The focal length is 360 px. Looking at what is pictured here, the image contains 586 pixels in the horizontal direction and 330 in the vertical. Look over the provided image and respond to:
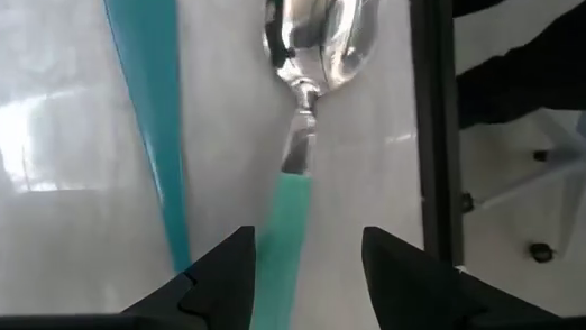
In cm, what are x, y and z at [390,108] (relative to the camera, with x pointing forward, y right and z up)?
(15.5, 4.0, 2.4)

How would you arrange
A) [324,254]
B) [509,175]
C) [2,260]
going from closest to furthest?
[2,260] < [324,254] < [509,175]

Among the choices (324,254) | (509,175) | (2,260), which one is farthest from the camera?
(509,175)

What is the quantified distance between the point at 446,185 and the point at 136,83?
0.134 meters

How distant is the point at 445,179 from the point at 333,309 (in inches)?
2.96

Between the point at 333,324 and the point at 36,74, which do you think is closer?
the point at 36,74

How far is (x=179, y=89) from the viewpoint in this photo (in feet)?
0.412

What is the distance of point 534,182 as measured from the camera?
3.695 feet

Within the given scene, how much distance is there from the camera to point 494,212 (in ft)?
3.788

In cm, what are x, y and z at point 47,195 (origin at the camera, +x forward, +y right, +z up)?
(11.4, -8.0, -1.0)

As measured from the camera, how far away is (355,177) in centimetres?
15.1

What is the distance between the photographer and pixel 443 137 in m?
0.164

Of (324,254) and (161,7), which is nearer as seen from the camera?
(161,7)

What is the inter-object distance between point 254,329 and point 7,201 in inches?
3.78

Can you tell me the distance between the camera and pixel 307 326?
0.483 feet

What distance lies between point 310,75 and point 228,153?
41mm

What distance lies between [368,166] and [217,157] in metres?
0.063

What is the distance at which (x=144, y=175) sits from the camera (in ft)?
0.406

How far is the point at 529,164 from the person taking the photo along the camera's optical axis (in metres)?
1.169

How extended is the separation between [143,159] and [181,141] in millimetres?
14

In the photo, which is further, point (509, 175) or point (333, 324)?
point (509, 175)

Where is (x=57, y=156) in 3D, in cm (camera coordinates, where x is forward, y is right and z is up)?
(11.5, -7.7, 0.3)

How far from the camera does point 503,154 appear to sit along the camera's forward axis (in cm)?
113.1
